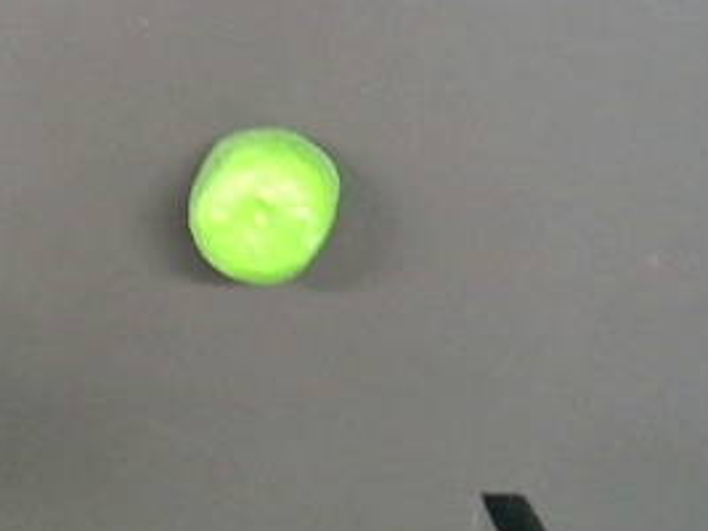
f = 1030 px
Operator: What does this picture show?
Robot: A bright green, roundish object resembling an apple sits on a plain grey surface, with a small dark tip poking in at the bottom edge.
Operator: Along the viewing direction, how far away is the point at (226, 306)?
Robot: 54.7 centimetres
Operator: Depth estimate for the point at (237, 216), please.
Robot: 46.0 centimetres
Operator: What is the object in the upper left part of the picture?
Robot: It is a roundish, bright green object that looks like a green apple.
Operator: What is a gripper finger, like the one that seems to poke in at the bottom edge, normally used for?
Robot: Grasping and holding objects
